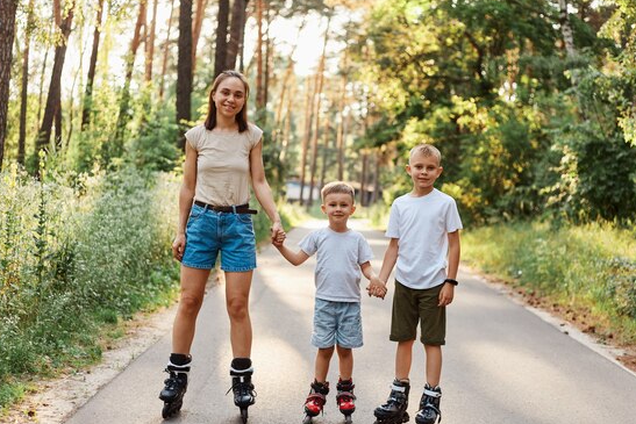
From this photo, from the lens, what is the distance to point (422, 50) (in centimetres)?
2834

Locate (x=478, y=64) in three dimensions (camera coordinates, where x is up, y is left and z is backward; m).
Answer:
(4.87, -5.29, -28.26)

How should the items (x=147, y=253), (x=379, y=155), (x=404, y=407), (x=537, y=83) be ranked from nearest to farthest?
(x=404, y=407) → (x=147, y=253) → (x=537, y=83) → (x=379, y=155)

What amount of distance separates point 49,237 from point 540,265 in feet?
26.9

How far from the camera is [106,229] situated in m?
9.66

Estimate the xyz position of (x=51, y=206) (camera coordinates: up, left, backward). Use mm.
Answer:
(58, 2655, -8601)

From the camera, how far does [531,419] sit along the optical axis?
234 inches

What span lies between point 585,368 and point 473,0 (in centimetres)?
1976

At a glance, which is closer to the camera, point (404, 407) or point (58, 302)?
point (404, 407)

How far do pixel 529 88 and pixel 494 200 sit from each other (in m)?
3.62

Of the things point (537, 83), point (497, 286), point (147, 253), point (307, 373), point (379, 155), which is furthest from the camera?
point (379, 155)

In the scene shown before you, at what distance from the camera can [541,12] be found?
25471 millimetres

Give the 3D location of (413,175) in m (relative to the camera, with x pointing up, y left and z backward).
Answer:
(0.24, -0.63, -5.64)

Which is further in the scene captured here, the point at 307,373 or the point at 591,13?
the point at 591,13

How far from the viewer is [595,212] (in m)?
17.9

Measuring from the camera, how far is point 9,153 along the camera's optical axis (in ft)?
74.3

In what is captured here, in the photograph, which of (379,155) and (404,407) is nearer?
(404,407)

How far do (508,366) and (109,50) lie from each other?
14.9 m

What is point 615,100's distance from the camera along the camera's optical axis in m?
13.0

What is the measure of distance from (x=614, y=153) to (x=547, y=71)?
7756mm

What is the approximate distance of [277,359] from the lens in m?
7.67

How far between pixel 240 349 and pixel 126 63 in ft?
51.1

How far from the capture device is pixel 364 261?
18.6ft
